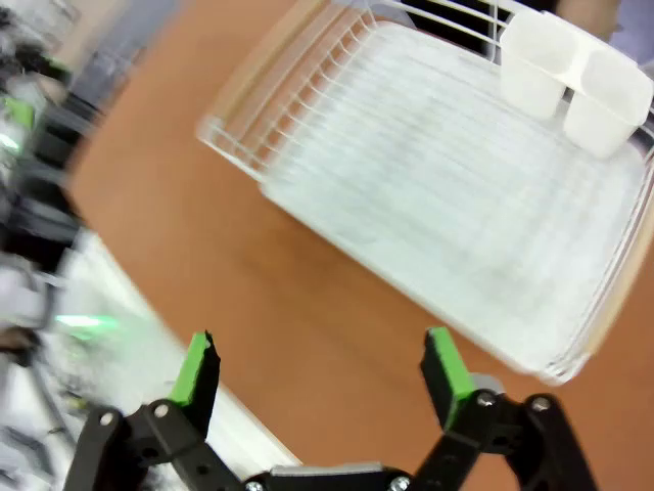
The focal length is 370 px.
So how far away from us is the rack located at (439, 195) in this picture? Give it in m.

Maybe 0.431 m.

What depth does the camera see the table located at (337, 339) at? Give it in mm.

The depth is 452 mm.

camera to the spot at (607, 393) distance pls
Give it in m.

The spot at (607, 393) sits about 0.311 m away.

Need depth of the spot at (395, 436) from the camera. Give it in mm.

398 mm, roughly.

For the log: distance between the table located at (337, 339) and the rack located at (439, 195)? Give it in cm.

I'd say 21.5 cm.

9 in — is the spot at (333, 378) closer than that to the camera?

no

